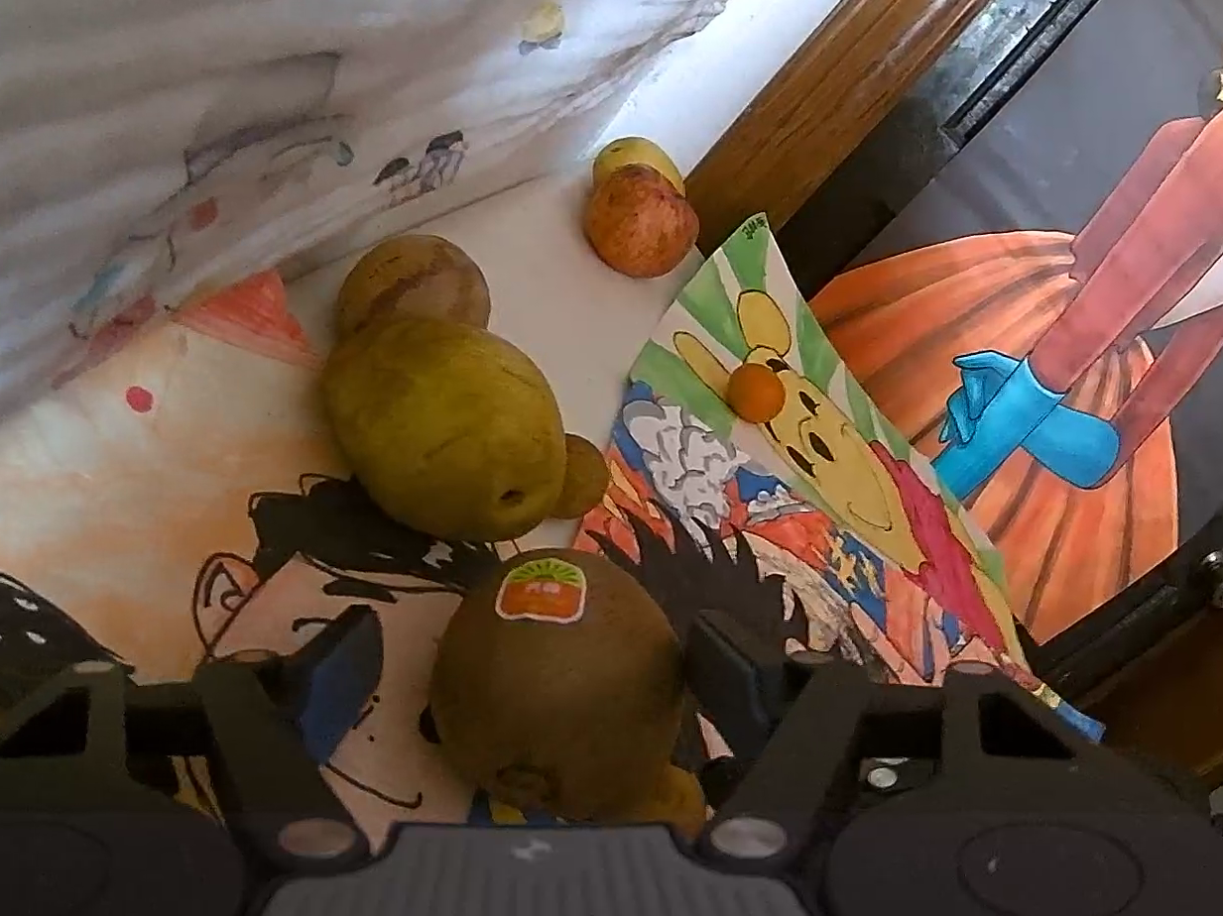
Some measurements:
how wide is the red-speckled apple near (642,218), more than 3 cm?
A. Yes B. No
A
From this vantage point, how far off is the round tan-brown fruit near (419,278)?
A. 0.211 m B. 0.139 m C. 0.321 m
A
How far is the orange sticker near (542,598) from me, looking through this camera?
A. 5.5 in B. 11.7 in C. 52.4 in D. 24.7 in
A
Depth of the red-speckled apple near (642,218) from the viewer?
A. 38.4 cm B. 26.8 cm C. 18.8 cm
A
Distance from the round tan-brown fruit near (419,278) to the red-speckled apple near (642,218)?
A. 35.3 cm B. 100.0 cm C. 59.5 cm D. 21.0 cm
D
